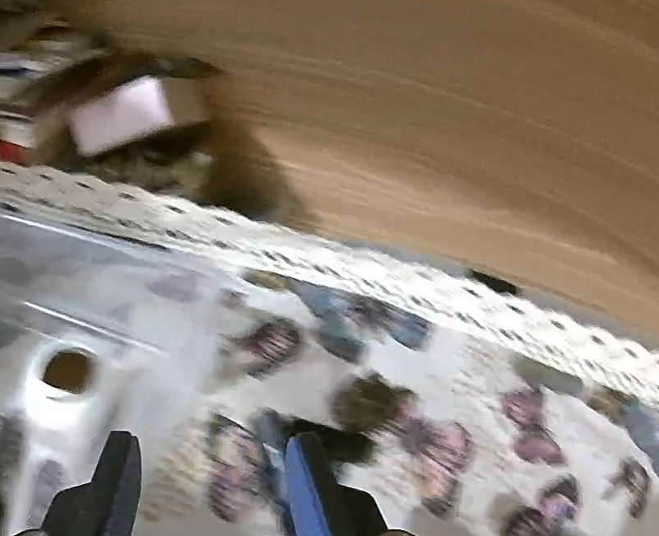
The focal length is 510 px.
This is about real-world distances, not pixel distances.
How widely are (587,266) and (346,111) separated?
0.217m

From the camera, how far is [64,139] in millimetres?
308

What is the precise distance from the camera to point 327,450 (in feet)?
0.781

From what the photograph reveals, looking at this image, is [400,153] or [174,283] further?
[400,153]

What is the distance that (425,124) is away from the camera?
13.38 inches

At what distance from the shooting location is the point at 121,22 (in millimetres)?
330

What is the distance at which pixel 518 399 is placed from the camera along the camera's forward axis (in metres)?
0.282

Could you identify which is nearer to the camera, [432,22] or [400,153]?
[432,22]

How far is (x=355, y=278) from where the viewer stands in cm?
32.0

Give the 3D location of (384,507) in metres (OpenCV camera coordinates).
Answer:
(0.031, 0.111, 0.223)

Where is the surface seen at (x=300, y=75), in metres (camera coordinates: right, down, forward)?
(-0.015, -0.134, 0.337)

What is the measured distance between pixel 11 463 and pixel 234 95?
0.286 meters

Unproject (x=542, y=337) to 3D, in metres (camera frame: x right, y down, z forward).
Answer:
(0.141, 0.040, 0.311)

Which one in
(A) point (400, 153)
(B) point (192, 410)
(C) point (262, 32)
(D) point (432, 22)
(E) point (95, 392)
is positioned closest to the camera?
(E) point (95, 392)

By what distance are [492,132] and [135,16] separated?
0.266 m

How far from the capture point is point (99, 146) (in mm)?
310

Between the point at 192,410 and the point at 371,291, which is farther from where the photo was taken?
the point at 371,291

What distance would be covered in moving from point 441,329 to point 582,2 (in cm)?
23.0

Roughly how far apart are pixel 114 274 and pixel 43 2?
0.243 m

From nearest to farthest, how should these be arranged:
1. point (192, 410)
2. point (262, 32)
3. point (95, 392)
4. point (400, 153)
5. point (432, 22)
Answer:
point (95, 392) < point (192, 410) < point (432, 22) < point (262, 32) < point (400, 153)

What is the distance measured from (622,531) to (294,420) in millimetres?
204

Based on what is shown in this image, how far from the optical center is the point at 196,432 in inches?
9.14

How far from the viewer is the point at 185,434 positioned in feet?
0.755
